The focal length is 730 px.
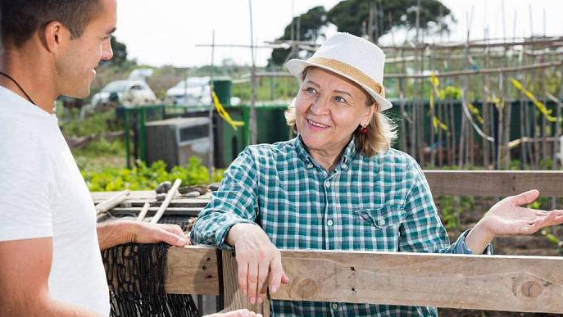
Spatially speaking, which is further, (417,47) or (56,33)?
(417,47)

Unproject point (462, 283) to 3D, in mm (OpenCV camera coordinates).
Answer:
(415, 288, 1687)

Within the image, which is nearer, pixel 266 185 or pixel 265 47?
pixel 266 185

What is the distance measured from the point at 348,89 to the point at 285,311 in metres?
0.73

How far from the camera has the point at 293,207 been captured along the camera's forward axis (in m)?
2.25

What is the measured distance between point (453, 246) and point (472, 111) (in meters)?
8.30

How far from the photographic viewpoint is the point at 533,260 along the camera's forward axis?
5.43 feet

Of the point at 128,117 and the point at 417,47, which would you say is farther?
the point at 128,117

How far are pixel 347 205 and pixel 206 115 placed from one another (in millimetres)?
10146

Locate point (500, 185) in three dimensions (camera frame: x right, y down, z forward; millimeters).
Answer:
(1042, 129, 3513)

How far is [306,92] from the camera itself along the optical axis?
2.37 m

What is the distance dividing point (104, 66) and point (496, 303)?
102 feet

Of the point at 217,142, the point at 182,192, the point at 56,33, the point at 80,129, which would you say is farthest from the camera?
the point at 80,129

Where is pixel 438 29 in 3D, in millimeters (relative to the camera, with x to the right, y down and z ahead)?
(2471, -2021, 11606)

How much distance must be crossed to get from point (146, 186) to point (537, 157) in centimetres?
476

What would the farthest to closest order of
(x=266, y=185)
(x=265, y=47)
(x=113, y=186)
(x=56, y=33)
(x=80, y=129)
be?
(x=80, y=129) → (x=265, y=47) → (x=113, y=186) → (x=266, y=185) → (x=56, y=33)

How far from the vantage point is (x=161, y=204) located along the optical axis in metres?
3.11

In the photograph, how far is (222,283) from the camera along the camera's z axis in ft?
6.08

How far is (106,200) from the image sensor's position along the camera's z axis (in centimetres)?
319

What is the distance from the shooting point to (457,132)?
11.9m

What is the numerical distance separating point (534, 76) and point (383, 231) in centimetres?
742

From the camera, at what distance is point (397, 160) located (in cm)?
238

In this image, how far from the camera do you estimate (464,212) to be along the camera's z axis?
331 inches
